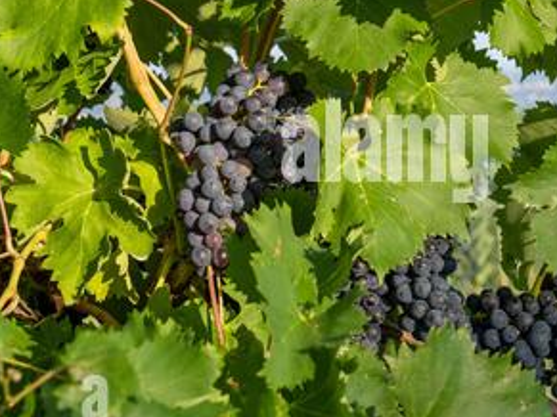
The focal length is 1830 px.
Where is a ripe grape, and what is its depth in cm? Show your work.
Pixel: (230, 157)
Edges: (194, 263), (267, 65)
Size in pixels = √((267 - 194)² + (263 - 65)²) = 211 px
Physical size ≈ 18.0 cm
Depth = focal length × physical size / size in pixels = 1830 × 18.0 / 211 = 156.1 cm
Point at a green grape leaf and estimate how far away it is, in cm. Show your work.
Pixel: (293, 301)
Edges: (272, 209), (311, 377)
Size in pixels = √((311 - 272)² + (377 - 209)²) = 172 px
Physical size ≈ 12.8 cm
Depth = focal length × physical size / size in pixels = 1830 × 12.8 / 172 = 136.2 cm
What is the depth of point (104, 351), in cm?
123.5
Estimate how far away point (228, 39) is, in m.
1.790
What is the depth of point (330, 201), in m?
1.525
